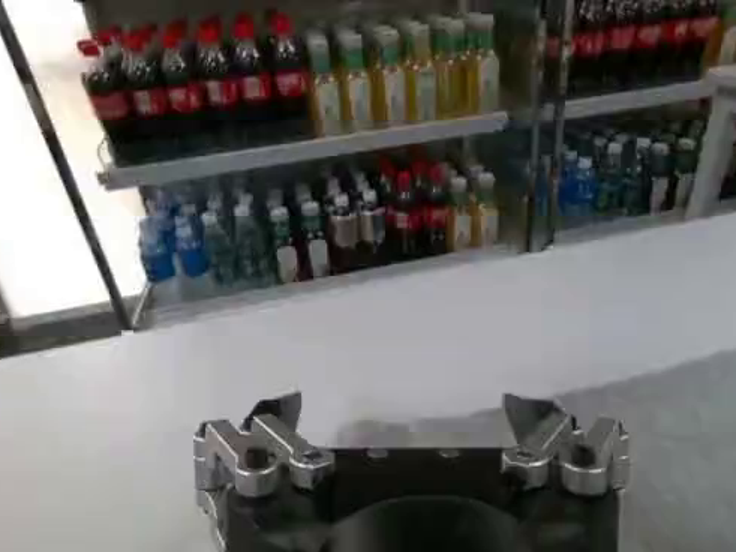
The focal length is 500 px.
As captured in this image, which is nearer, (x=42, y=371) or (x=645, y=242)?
(x=42, y=371)

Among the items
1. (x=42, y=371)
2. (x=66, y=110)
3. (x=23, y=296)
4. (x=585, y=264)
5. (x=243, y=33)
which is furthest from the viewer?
(x=23, y=296)

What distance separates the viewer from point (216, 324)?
36.5cm

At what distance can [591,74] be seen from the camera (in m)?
1.161

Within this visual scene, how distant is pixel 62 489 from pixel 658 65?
141.1 cm

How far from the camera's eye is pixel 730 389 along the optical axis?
261 mm

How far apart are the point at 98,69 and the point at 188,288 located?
0.480 metres

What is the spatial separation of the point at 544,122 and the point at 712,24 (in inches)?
20.67

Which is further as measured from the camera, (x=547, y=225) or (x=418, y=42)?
(x=547, y=225)

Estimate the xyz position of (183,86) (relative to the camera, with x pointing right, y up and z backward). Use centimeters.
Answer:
(-36.3, 37.3, -98.0)

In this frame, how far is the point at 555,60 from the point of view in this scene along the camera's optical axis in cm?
97.7

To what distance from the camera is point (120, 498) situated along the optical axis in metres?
0.240

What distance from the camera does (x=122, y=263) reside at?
1711 millimetres

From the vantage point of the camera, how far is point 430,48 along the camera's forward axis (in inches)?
42.53

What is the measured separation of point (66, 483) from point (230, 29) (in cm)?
105.9

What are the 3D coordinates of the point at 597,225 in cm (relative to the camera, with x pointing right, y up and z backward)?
(60.1, 13.1, -128.6)

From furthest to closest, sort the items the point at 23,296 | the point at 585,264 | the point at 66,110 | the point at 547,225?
the point at 23,296, the point at 66,110, the point at 547,225, the point at 585,264

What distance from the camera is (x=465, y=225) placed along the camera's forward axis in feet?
4.035

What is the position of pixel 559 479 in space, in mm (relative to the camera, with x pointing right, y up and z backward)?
(54, -57, -136)

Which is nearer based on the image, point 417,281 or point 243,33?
point 417,281

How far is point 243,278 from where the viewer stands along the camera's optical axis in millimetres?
1182

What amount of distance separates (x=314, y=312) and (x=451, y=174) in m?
0.952

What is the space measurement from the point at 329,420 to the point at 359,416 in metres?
0.017
